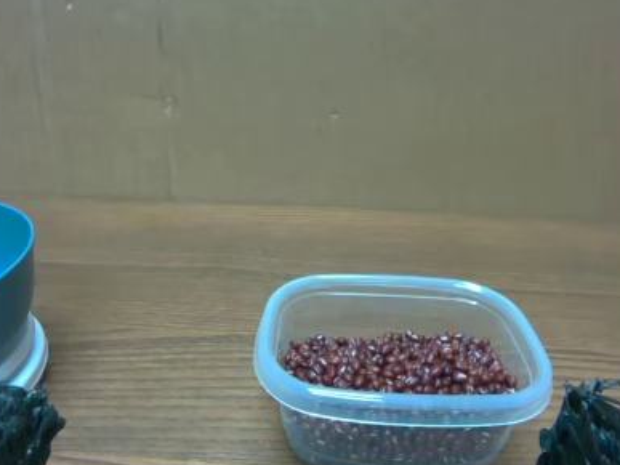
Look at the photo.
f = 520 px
The distance from the camera to point (221, 316) is 43 centimetres.
The distance from the camera to point (181, 98) is 59 centimetres.
The distance from the camera to point (527, 260) is 53 centimetres.
The distance from the camera to point (85, 384) is 35 centimetres.
The distance from the camera to point (229, 88) is 58 centimetres.
The distance from the camera to point (273, 95) is 58 centimetres.
The direct distance between point (181, 98) and point (527, 260) works out to 41 centimetres.
In this image, the depth of point (615, 307) is roughly 46 centimetres.
